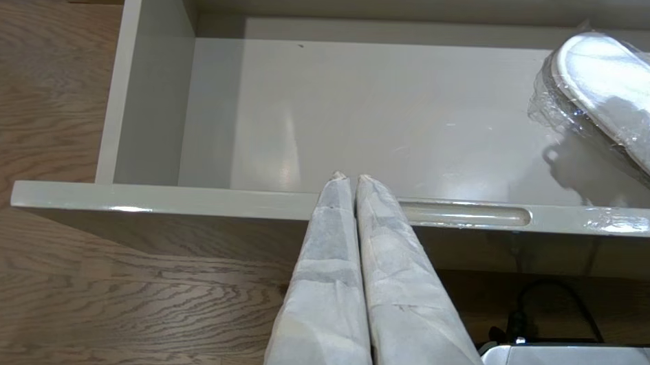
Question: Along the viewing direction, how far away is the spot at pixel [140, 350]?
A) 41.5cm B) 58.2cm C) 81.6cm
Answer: C

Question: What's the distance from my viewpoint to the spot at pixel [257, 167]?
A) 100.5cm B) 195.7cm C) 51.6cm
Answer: C

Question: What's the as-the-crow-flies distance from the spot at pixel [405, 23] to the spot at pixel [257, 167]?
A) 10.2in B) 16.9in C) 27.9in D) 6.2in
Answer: A

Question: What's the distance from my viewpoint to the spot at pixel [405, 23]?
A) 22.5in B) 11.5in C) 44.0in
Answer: A

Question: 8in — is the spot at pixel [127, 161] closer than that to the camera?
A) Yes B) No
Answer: B

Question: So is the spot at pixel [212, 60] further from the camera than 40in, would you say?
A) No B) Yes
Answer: A

